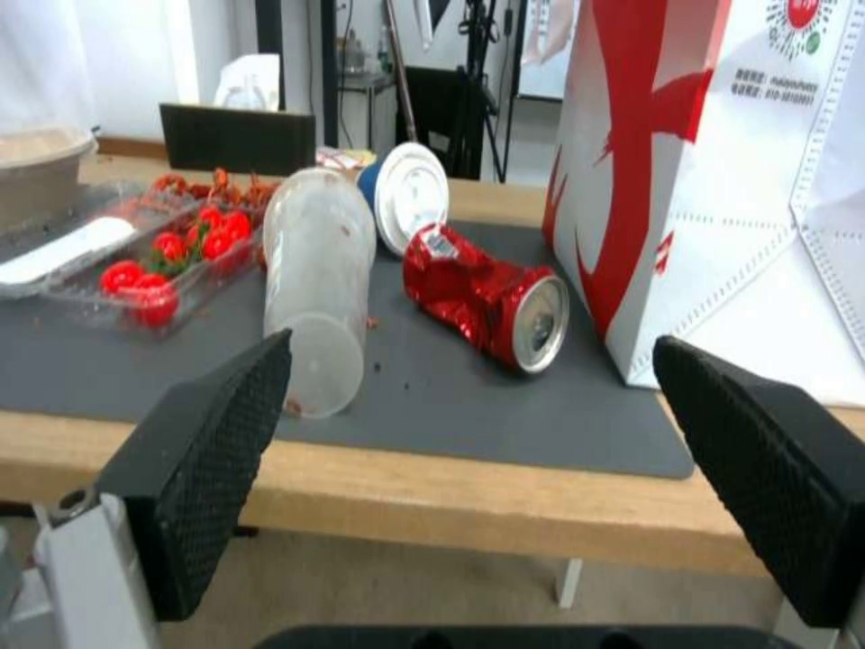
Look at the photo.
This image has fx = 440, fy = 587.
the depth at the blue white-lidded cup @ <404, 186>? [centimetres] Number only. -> 47.1
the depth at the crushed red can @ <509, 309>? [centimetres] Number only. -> 29.9
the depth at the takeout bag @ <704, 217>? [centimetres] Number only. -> 27.6
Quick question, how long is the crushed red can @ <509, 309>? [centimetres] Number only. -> 14.1
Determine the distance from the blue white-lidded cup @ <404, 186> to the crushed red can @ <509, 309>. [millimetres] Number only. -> 218
